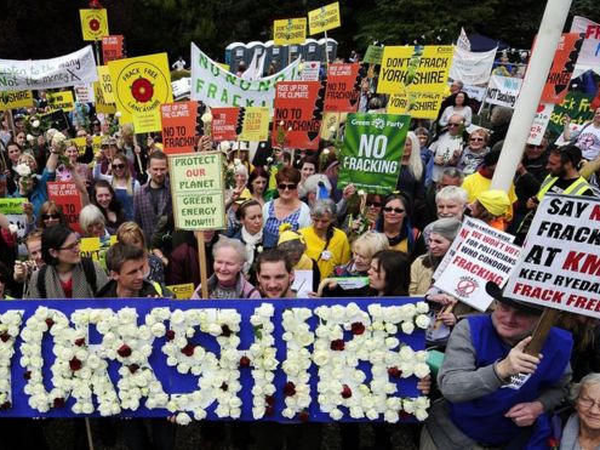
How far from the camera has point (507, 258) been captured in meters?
3.80

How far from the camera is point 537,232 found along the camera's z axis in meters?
2.52

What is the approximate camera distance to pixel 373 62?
1631cm

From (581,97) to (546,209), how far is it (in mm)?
10585

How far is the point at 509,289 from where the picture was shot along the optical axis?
257 cm

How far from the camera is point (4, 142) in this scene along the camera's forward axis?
35.5 ft

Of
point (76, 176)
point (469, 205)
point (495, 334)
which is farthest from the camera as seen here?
point (76, 176)

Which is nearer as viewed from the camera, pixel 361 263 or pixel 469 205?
pixel 361 263

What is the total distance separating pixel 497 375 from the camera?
268 centimetres

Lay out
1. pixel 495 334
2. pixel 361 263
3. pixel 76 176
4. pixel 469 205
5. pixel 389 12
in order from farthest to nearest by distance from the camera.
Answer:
pixel 389 12 → pixel 76 176 → pixel 469 205 → pixel 361 263 → pixel 495 334

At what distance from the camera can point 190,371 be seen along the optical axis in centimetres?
337

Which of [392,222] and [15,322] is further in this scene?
[392,222]

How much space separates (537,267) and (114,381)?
2635mm

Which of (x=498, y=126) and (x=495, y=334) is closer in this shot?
(x=495, y=334)

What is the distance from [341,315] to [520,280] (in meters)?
1.10

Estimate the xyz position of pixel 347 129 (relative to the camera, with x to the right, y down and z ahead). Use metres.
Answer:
(0.52, -1.06, 5.81)

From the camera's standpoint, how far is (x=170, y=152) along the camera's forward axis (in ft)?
22.3

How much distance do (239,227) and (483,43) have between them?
22.1 metres

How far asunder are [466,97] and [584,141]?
3.35 metres

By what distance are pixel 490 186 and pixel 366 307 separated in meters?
3.12

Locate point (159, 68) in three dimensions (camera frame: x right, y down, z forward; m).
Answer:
(-1.97, -2.19, 7.35)

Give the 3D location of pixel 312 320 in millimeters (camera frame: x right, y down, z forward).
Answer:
(75, 601, 3303)

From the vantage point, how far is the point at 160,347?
337 centimetres
